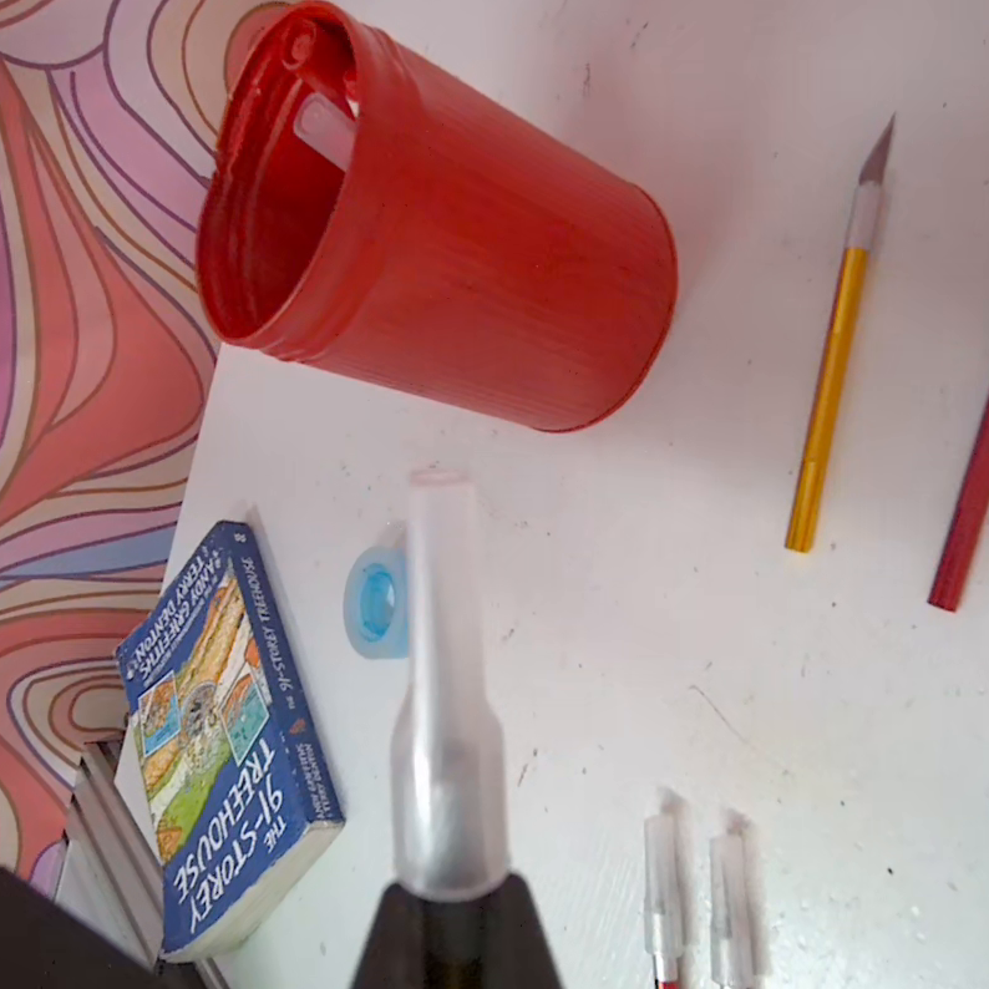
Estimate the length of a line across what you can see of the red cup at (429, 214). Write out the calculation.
True size ~ 17.9 cm
Edges: (216, 157), (677, 282)
Size in pixels = sqrt((677 - 216)**2 + (282 - 157)**2) = 478 px
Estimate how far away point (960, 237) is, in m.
0.257
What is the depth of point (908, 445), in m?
0.258
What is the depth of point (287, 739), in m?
0.444
